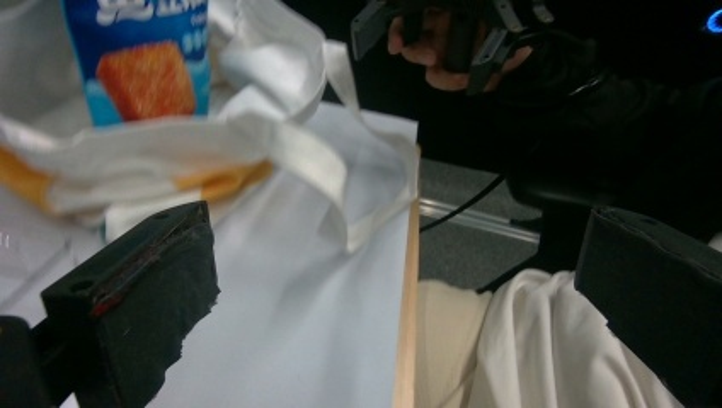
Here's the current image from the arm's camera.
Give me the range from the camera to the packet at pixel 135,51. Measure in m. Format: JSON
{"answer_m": 0.292}
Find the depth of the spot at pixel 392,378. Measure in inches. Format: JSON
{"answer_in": 9.2}
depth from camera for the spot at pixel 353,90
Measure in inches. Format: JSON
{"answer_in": 14.5}
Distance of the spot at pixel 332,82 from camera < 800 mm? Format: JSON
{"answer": true}
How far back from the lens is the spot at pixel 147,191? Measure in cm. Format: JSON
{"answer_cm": 26.1}
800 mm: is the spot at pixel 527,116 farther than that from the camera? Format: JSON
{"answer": false}
